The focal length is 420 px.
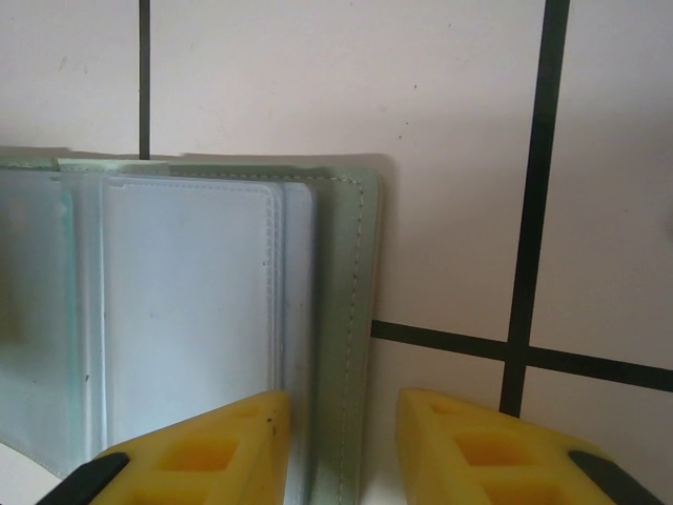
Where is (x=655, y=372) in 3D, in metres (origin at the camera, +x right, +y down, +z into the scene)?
(0.056, 0.020, 0.073)

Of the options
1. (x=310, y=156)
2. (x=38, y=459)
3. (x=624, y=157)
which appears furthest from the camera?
(x=38, y=459)

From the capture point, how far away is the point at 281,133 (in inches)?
3.82

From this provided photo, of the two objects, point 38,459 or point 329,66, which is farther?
point 38,459

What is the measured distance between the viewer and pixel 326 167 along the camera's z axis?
0.09 m

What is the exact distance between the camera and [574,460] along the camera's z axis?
0.197ft

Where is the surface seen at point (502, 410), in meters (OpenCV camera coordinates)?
(0.034, 0.031, 0.084)

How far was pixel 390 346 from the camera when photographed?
9.2 centimetres

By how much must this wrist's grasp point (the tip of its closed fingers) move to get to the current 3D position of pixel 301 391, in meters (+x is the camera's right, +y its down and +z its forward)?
(-0.010, -0.004, -0.001)

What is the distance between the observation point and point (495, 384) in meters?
0.08

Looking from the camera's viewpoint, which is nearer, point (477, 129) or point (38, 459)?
point (477, 129)

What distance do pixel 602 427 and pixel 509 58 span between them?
0.07m

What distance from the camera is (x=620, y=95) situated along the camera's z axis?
0.231ft

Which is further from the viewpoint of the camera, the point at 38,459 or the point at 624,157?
the point at 38,459

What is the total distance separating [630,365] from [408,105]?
0.06m

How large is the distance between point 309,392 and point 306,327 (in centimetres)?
1.5

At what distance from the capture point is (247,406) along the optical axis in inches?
3.19

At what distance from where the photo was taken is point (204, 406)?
4.08 inches

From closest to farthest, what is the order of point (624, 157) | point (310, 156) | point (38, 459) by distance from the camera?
point (624, 157) < point (310, 156) < point (38, 459)

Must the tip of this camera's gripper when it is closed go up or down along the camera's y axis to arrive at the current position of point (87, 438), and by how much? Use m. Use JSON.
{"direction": "down", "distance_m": 0.021}

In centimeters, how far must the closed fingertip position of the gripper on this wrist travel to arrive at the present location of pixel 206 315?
4.0

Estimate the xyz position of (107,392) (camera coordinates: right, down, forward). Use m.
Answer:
(-0.066, 0.039, 0.118)

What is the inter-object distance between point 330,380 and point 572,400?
49 millimetres

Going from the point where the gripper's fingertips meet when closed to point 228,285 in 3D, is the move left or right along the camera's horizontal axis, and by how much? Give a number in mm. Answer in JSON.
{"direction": "left", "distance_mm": 27}

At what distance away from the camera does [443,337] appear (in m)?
0.09
